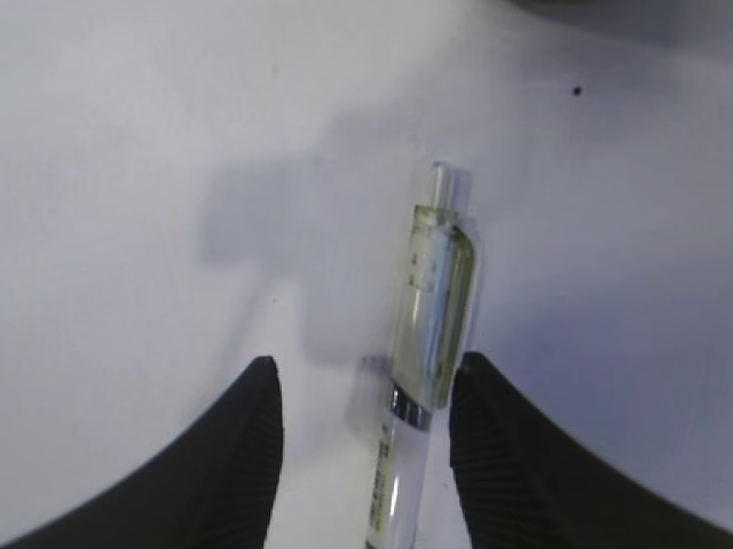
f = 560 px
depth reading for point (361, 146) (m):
0.142
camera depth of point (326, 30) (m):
0.141
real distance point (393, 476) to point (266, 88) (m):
0.101
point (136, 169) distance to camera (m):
0.152
